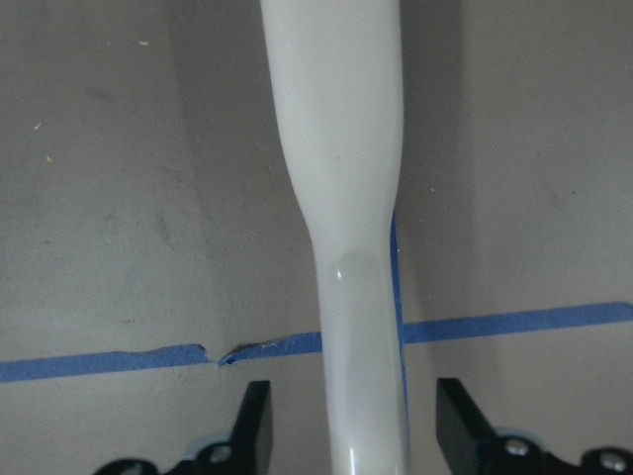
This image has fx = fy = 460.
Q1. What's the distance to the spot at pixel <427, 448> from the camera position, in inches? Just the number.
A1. 8.6

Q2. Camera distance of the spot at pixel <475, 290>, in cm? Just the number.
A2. 20.0

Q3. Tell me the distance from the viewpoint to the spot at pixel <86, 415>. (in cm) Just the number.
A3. 21.2

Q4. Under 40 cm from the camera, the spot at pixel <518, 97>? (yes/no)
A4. yes

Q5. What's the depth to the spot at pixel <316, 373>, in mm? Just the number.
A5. 208

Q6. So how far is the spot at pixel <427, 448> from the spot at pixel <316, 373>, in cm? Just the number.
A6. 6.6

